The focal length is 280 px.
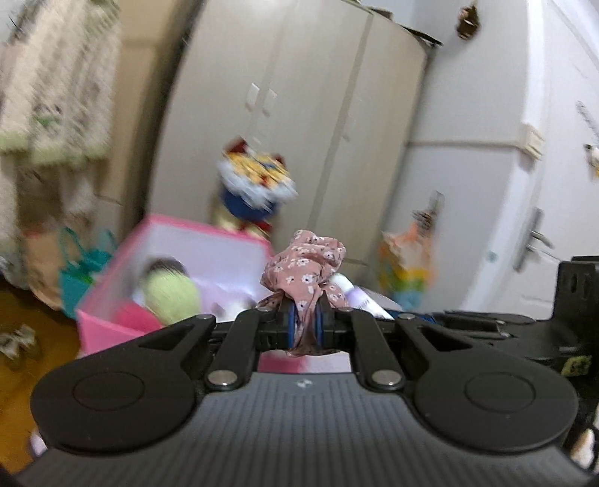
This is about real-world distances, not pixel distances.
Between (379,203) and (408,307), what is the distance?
0.539 meters

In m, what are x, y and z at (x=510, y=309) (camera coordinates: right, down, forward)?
(0.761, 0.289, 0.786)

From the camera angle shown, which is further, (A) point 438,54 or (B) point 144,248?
(A) point 438,54

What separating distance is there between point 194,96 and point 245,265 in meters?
0.803

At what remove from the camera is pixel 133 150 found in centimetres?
105.7

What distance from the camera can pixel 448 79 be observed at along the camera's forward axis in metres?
1.005

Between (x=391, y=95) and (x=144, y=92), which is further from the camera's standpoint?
(x=391, y=95)

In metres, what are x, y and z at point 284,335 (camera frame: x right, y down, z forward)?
(-0.006, 0.038, 0.096)

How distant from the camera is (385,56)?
1078 mm

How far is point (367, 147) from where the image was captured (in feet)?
3.936

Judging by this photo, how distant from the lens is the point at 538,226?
0.699 m

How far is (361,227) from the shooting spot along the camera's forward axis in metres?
1.323

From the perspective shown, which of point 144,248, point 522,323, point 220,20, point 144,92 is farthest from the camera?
point 144,92

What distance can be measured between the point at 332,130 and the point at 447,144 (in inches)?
19.34

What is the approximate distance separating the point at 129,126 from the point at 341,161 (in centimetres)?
95.6

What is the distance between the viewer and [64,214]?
2.918 ft

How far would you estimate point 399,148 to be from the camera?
1247 millimetres
